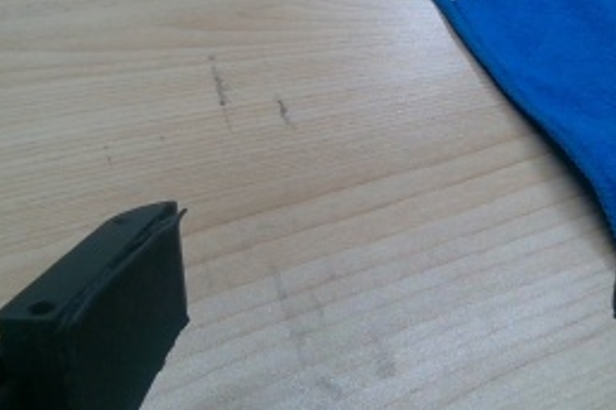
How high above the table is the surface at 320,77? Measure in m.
0.000
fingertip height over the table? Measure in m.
0.047
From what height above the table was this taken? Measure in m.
0.142
